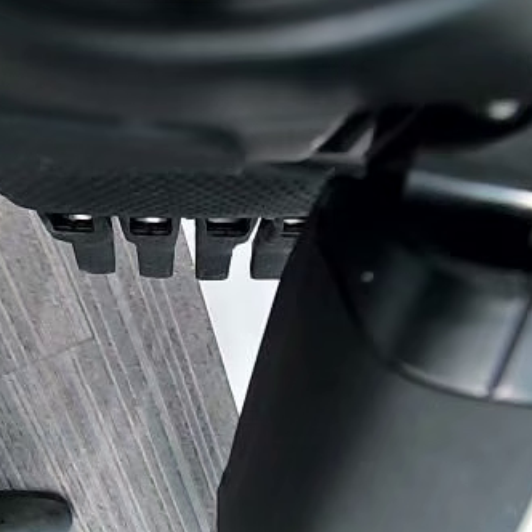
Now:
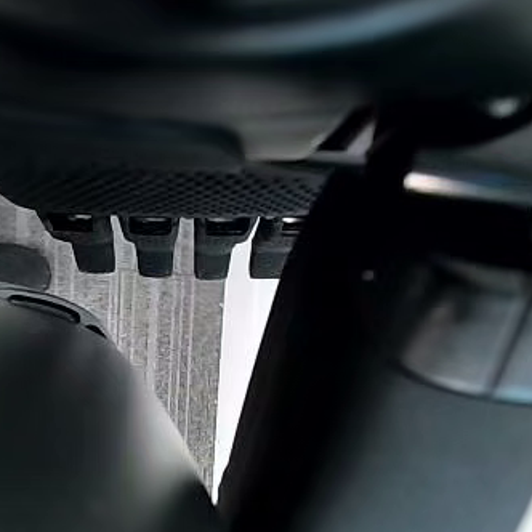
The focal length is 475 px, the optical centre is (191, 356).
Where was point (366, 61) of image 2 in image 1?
on the gripper
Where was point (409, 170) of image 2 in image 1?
on the gripper
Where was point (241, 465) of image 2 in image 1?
on the gripper
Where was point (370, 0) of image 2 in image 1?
on the gripper
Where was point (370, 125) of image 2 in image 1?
on the gripper
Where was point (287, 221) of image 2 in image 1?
on the gripper
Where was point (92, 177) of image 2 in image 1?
on the gripper
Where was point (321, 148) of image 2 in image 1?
on the gripper
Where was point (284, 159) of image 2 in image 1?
on the gripper
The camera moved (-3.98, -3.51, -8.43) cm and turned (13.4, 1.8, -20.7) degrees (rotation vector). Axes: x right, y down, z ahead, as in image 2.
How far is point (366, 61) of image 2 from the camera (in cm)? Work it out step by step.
Match in image 1: it moves with the camera, so can't triangulate
Estimated depth ≈ 4.2 cm
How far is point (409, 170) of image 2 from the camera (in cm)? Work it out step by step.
Match in image 1: it moves with the camera, so can't triangulate
Estimated depth ≈ 4.5 cm
